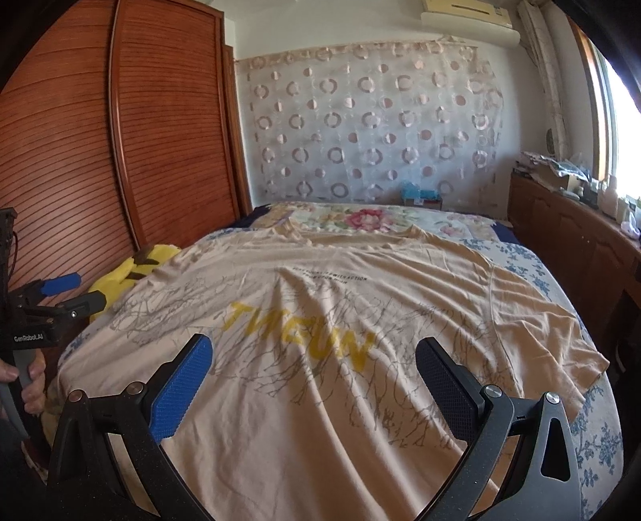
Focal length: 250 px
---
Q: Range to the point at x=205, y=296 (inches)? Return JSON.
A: {"answer_in": 12.0}
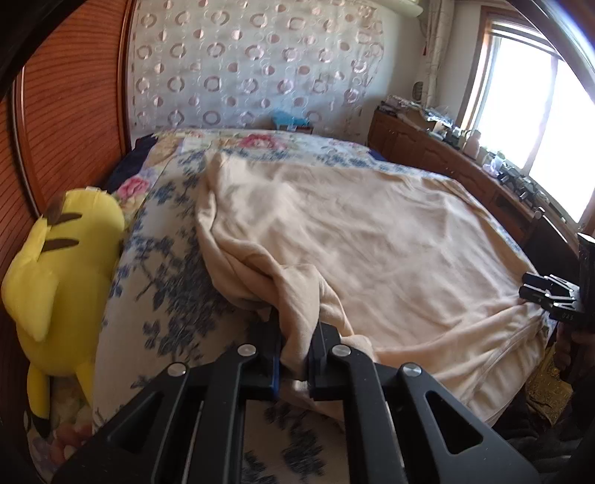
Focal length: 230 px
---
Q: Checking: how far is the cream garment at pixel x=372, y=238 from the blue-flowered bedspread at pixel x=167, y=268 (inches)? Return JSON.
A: {"answer_in": 8.0}
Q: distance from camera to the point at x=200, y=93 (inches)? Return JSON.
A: {"answer_in": 58.2}
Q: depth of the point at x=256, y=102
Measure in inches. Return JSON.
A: {"answer_in": 66.4}
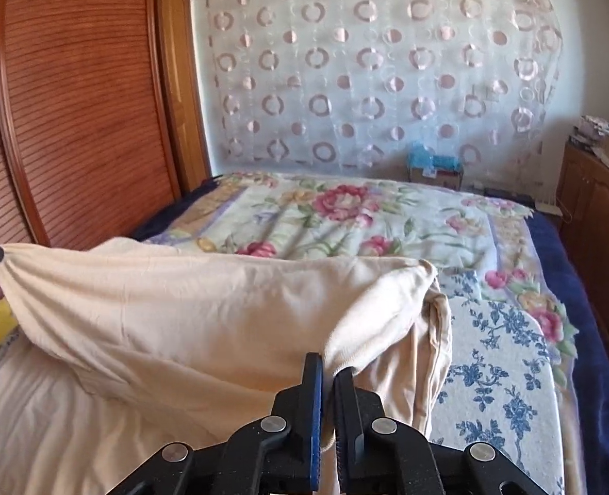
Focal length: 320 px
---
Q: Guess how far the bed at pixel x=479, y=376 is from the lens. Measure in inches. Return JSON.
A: {"answer_in": 8.9}
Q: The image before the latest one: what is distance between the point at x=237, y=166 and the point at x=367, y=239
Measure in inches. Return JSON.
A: {"answer_in": 7.4}
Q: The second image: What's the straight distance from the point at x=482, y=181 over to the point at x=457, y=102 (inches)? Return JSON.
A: {"answer_in": 38.5}
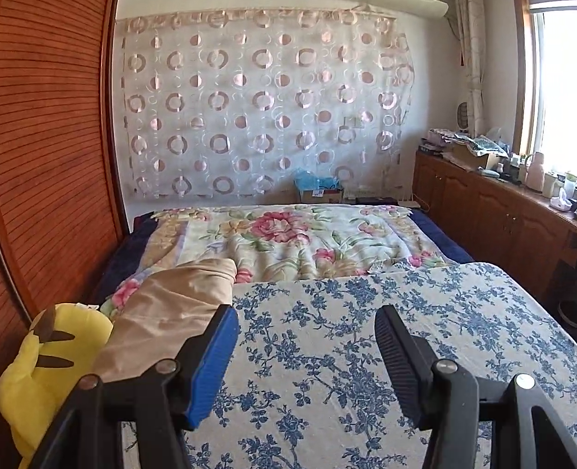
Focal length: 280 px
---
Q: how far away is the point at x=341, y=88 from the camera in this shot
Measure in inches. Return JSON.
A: {"answer_in": 73.9}
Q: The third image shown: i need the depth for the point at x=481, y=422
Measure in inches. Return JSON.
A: {"answer_in": 7.4}
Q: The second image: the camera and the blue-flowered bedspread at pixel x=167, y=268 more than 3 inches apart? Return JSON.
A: {"answer": true}
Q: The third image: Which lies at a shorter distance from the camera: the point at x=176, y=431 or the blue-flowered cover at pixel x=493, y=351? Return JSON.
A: {"answer": "point at x=176, y=431"}
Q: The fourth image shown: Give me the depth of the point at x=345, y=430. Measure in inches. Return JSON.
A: {"answer_in": 9.3}
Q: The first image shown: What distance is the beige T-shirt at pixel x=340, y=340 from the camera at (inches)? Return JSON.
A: {"answer_in": 8.8}
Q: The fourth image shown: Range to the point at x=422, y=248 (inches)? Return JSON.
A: {"answer_in": 44.4}
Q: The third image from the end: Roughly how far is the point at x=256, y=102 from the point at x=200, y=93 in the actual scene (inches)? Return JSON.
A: {"answer_in": 19.7}
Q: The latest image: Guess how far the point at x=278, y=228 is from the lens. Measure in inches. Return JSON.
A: {"answer_in": 50.5}
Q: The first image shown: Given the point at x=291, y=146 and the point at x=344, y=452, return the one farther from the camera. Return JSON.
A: {"answer": "point at x=291, y=146"}
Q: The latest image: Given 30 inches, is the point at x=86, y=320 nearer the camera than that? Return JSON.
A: {"answer": true}
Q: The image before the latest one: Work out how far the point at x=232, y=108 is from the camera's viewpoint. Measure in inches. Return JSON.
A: {"answer_in": 81.2}
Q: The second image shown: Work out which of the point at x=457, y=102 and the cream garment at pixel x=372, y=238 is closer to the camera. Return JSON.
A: {"answer": "cream garment at pixel x=372, y=238"}
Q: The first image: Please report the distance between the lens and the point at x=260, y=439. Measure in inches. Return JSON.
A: {"answer_in": 5.5}
